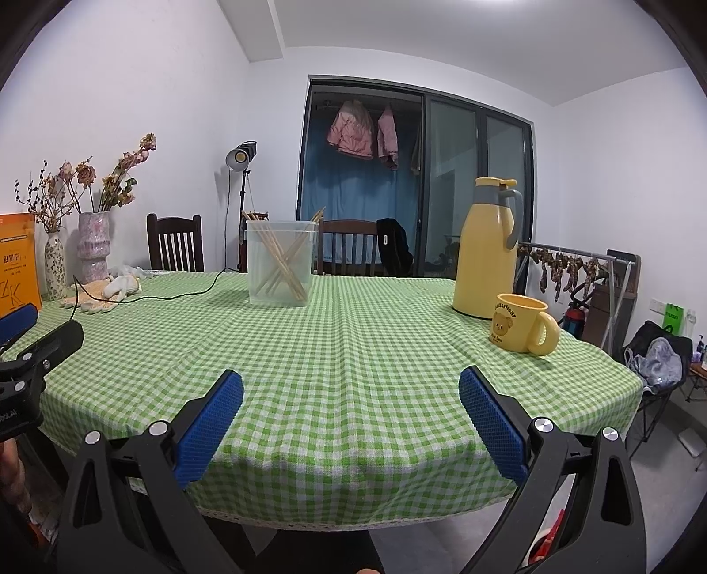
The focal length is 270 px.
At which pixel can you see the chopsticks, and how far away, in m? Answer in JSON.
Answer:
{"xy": [282, 265], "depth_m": 0.536}

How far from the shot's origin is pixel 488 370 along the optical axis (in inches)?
11.98

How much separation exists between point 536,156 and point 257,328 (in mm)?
3114

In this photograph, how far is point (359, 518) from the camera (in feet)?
0.548

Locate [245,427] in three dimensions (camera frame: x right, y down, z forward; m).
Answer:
(-0.088, 0.113, 0.194)

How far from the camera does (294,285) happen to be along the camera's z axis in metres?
0.549

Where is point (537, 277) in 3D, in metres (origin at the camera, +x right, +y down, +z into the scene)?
(1.977, -0.158, 2.411)

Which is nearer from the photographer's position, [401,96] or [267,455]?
[267,455]

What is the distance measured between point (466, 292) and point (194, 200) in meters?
1.656

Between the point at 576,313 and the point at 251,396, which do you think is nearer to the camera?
the point at 251,396

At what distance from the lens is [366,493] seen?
0.164m

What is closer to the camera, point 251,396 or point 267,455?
point 267,455

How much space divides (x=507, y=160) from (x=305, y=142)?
6.619 feet

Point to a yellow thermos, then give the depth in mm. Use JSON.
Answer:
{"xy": [488, 246], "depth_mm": 514}

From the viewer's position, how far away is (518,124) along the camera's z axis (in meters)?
2.093

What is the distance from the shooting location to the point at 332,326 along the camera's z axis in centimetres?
45.6

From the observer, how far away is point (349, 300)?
625 mm

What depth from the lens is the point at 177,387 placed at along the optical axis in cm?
23.1

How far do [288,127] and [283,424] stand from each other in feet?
7.672
